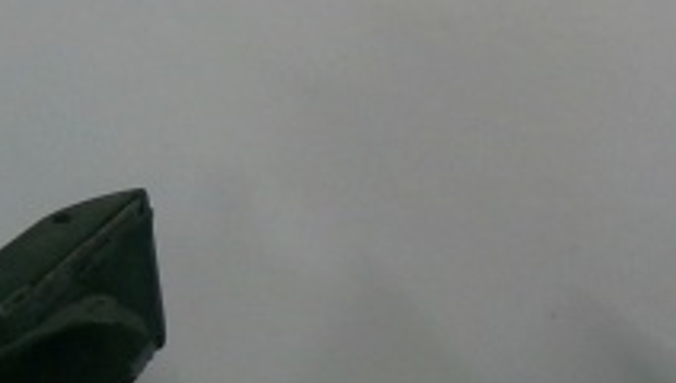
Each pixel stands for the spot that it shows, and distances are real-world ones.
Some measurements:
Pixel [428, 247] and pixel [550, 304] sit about 2.6 cm from each other.
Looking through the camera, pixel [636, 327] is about 12.4 cm away.
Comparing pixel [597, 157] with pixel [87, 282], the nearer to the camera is pixel [87, 282].
